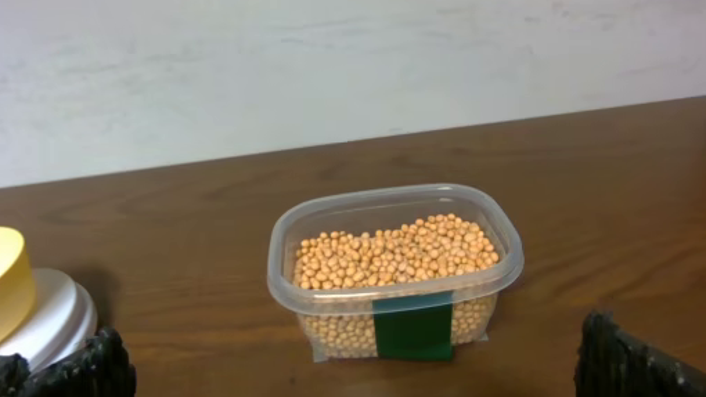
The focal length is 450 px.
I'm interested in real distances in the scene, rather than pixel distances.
straight-line distance point 87,321 to point 89,3:
0.378m
front-most of point 97,184, point 89,3:
Point 89,3
sensor-to-point 425,83 distance:
0.596m
point 169,76 range from camera:
0.557m
point 87,321 observed depth:
0.325m
